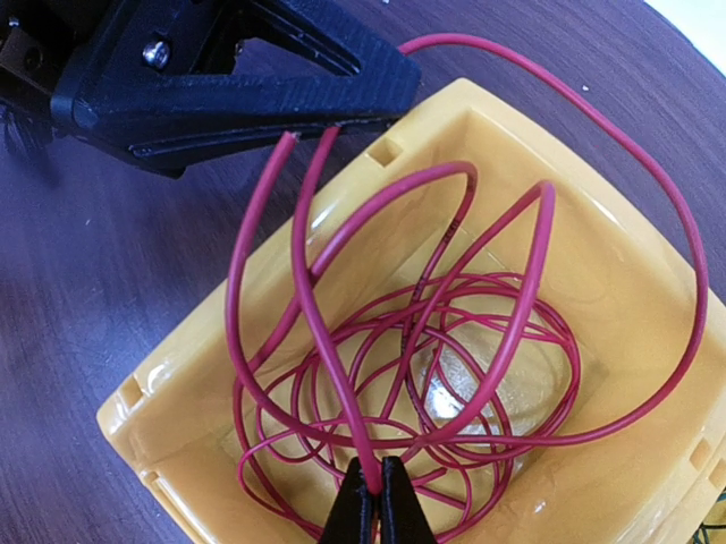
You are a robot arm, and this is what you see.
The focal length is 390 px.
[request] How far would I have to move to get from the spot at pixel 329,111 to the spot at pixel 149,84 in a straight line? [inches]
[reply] Best guess: 1.6 in.
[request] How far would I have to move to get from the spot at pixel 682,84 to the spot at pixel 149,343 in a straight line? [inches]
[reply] Best guess: 14.0 in.
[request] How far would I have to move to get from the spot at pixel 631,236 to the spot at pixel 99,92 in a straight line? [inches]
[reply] Best guess: 5.0 in.
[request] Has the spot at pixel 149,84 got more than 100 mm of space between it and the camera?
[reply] Nope.
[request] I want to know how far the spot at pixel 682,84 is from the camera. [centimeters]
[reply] Somewhere near 17.4 cm.
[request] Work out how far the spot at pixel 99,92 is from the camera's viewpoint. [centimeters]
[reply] Looks like 6.3 cm.
